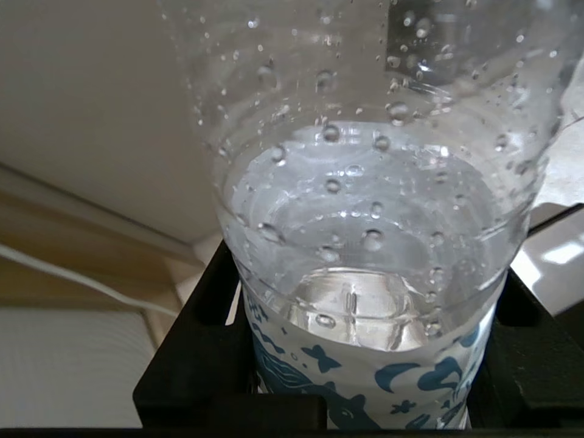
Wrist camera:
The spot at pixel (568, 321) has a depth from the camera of 43 cm.
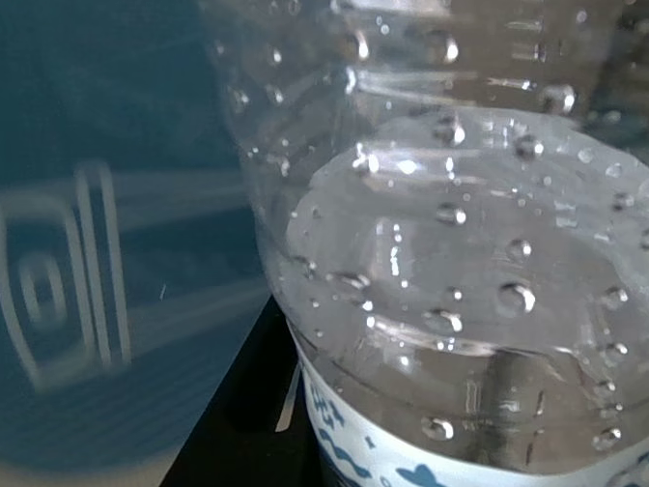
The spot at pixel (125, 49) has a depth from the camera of 8 cm.
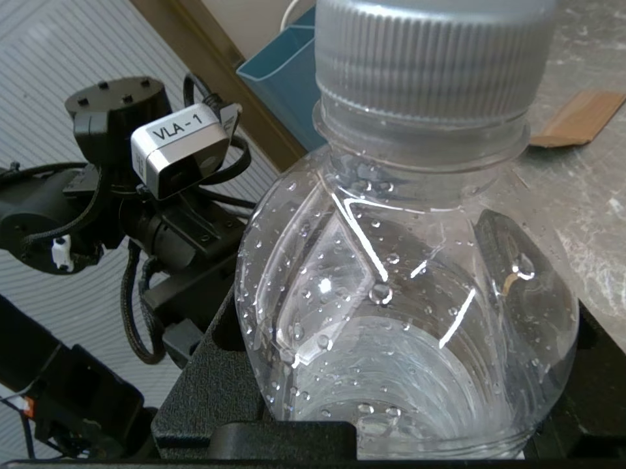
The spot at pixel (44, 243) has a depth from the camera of 31 cm.
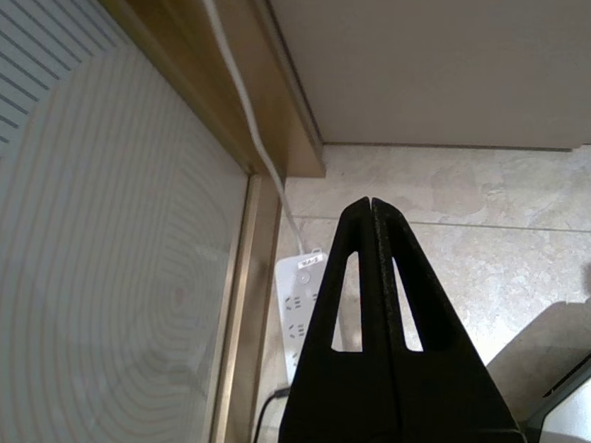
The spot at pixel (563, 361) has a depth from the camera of 63 cm.
